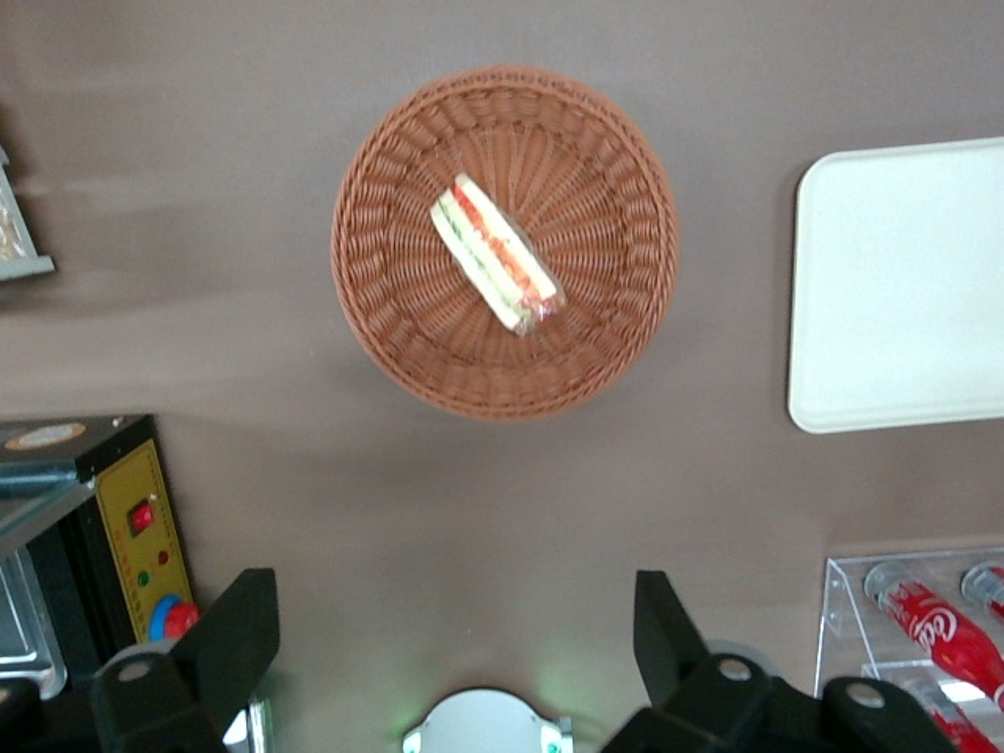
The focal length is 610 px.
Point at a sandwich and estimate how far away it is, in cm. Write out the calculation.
Position in the image: (496, 254)
Edge pixels: (465, 275), (520, 233)
Size in the image = √((520 - 465)² + (275 - 233)²) = 69 px
Physical size ≈ 5.4 cm
Distance = focal length × physical size / size in the image = 610 × 5.4 / 69 = 47.7 cm
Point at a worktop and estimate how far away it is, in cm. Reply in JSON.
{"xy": [236, 156], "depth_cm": 54.4}
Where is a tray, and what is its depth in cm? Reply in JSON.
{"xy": [898, 284], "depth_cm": 57.6}
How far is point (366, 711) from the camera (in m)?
0.724
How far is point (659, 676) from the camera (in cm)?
12.3
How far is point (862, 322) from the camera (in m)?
0.586
